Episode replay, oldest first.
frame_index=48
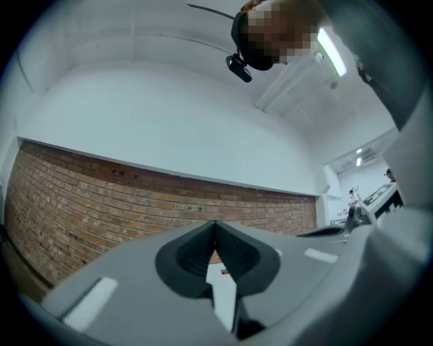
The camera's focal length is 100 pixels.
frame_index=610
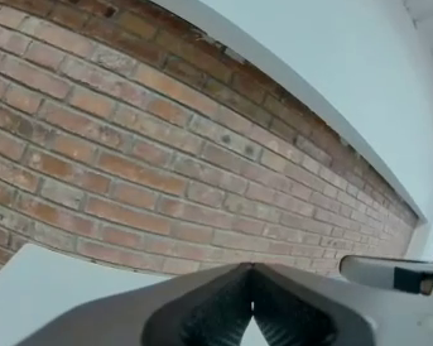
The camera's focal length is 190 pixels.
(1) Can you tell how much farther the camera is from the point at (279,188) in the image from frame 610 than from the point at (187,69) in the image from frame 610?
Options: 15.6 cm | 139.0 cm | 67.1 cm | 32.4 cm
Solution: 15.6 cm
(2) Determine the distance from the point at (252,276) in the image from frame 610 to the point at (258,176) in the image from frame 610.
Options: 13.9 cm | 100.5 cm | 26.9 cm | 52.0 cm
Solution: 52.0 cm
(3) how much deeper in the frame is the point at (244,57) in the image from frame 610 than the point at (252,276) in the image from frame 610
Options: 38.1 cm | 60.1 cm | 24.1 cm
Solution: 38.1 cm
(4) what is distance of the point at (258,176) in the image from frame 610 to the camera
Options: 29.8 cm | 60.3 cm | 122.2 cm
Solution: 60.3 cm
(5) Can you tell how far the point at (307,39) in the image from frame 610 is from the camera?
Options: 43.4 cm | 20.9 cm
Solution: 43.4 cm
